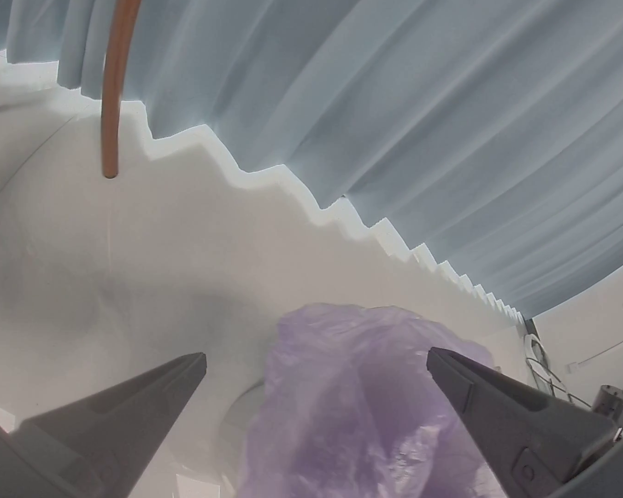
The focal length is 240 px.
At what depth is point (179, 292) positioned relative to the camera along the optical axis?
317 mm

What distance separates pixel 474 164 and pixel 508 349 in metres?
1.214

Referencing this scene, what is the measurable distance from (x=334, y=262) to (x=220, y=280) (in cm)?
28.6

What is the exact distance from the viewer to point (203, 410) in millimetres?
258

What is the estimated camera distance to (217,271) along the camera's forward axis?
375 mm

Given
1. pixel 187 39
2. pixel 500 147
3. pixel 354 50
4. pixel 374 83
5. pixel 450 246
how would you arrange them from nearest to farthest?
pixel 187 39 → pixel 354 50 → pixel 374 83 → pixel 500 147 → pixel 450 246

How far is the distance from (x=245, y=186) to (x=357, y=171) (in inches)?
9.69

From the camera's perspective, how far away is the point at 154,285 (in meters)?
0.297

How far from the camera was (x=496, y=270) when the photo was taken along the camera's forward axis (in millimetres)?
962

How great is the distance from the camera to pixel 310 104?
412 millimetres

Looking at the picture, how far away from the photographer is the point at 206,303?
1.108 feet

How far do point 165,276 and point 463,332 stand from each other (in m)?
0.998

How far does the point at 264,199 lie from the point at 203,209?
0.149m

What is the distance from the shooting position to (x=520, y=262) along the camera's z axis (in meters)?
0.900

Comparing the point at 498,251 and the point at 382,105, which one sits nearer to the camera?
the point at 382,105

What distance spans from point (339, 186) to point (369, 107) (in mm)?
186

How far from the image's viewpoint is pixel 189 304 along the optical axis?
319 millimetres

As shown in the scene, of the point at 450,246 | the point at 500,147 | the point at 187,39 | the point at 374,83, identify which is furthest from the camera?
the point at 450,246

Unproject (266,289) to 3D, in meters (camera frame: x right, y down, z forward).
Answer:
(-0.080, 0.073, 0.419)

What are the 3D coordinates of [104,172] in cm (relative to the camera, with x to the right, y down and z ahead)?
(-33.7, -12.0, 29.9)

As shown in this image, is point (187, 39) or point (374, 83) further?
point (374, 83)

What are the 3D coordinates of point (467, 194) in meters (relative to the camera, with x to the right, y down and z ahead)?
(0.442, -0.149, 0.589)
